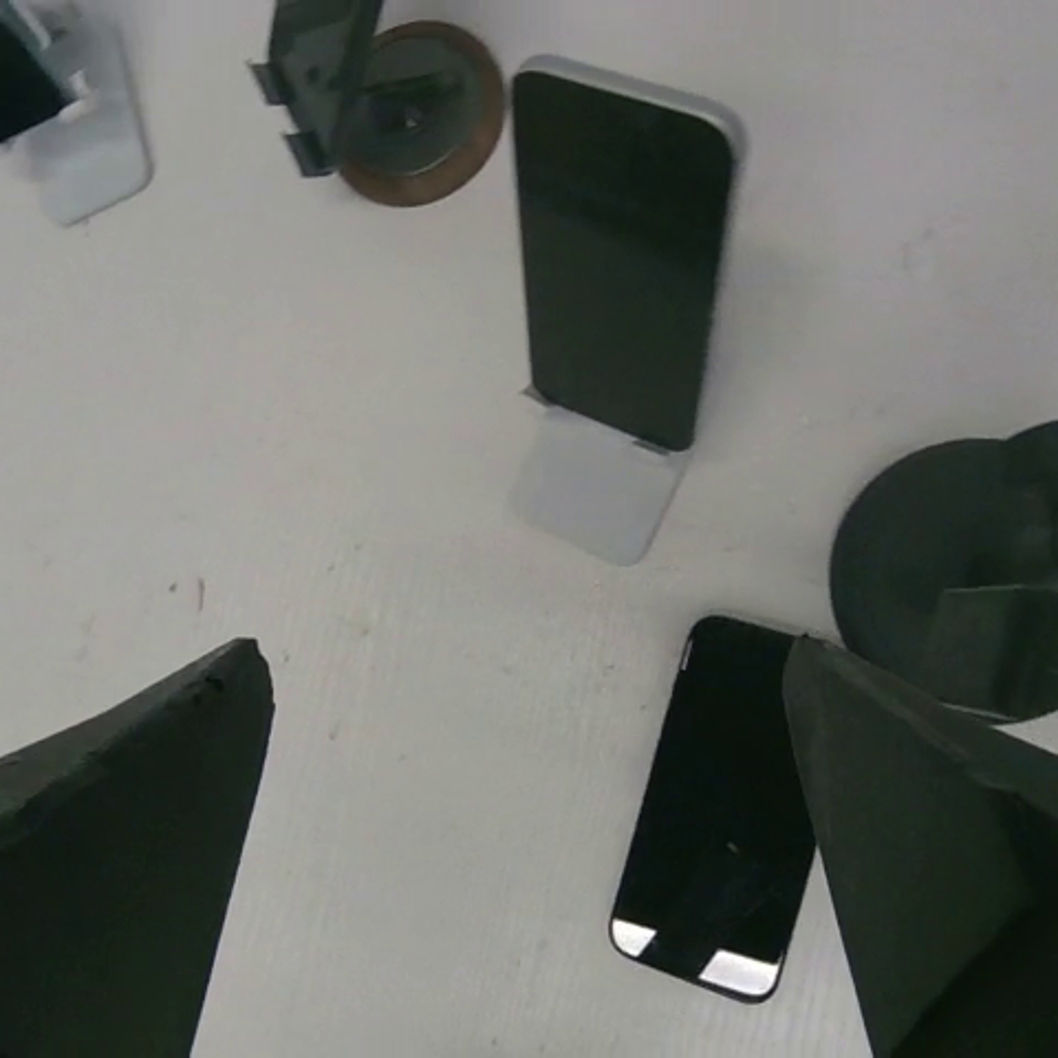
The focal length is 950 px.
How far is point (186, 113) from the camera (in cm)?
49.9
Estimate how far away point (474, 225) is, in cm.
45.1
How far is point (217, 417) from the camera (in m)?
0.475
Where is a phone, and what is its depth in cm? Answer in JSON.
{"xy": [721, 849], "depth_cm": 38.7}
